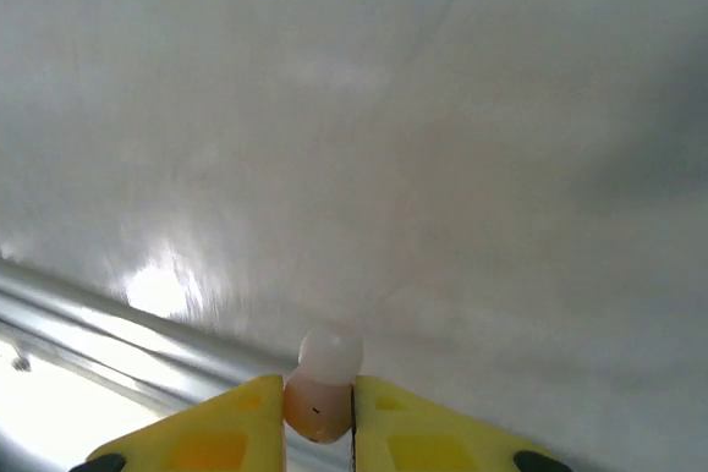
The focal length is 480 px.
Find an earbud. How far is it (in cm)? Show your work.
Position in the image: (318, 390)
Endpoints: (312, 440), (330, 328)
Size in pixels = sqrt((330 - 312)^2 + (440 - 328)^2) = 113 px
Physical size: about 2.3 cm
Depth = focal length * physical size / size in pixels = 480 * 2.3 / 113 = 9.8 cm
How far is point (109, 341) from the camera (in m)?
0.203
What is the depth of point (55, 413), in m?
0.318
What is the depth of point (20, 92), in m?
0.126
